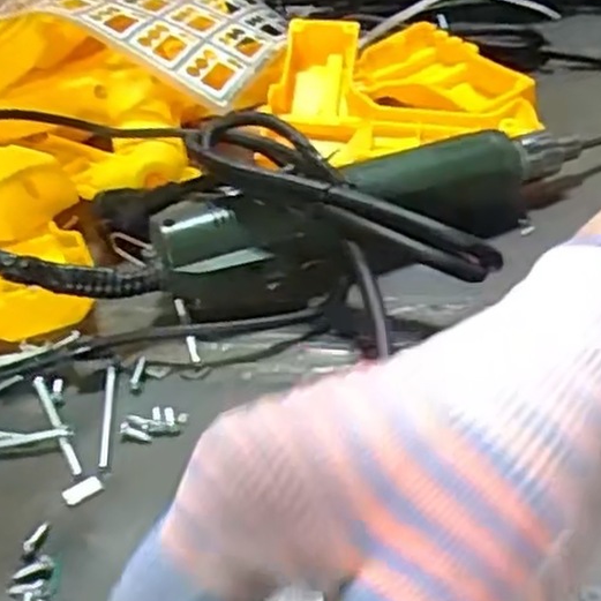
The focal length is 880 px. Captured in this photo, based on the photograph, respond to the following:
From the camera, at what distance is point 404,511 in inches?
6.41

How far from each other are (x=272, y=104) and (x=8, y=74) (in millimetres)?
173

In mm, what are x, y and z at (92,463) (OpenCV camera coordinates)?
(-82, 64, 347)

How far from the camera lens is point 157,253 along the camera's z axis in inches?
15.77

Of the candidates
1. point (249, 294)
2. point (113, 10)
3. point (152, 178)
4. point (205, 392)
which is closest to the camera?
point (205, 392)

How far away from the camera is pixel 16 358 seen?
1.317 ft

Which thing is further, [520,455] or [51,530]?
[51,530]

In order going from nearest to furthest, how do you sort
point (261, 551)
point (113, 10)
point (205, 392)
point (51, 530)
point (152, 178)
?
point (261, 551) → point (51, 530) → point (205, 392) → point (152, 178) → point (113, 10)

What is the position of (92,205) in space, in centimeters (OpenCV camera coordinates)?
(-11.4, -5.2, 48.0)

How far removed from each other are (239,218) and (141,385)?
0.088 metres

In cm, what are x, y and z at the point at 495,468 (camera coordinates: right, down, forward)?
(3.6, 3.1, 16.4)

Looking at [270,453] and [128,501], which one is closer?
[270,453]

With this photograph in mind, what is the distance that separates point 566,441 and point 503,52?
454mm

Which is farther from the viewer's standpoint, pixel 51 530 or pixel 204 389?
pixel 204 389

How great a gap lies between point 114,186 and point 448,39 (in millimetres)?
247

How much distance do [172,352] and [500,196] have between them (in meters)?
0.176

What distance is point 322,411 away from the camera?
0.572 ft

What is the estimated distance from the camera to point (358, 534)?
16.4cm

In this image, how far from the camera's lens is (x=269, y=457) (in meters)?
0.165

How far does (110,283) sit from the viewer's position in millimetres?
391

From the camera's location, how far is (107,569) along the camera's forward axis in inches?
12.23

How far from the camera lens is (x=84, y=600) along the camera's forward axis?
0.300 meters

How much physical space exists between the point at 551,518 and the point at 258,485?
5.4cm
